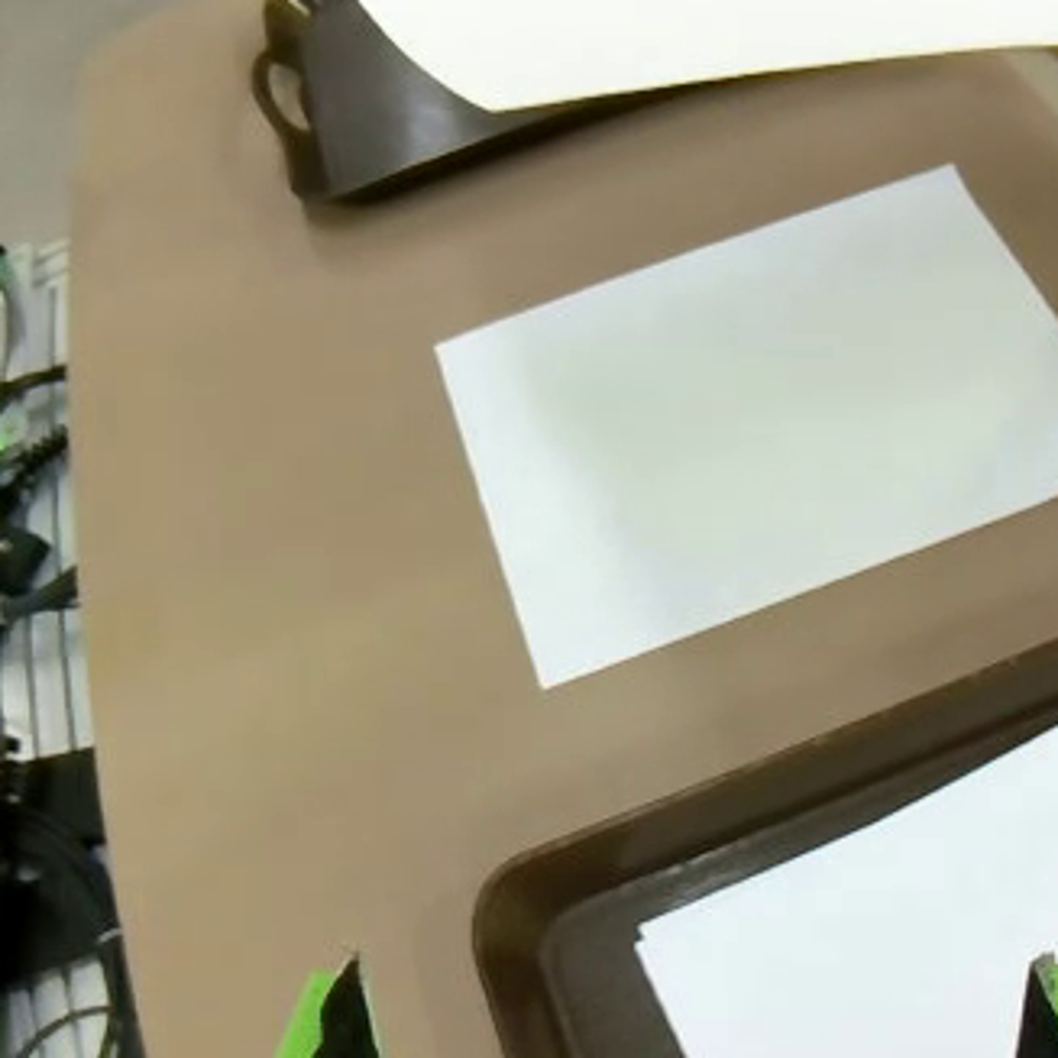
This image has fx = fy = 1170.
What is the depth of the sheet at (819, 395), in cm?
57.8
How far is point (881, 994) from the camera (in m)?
0.42
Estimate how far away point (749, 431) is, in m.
0.54
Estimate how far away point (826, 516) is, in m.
0.52
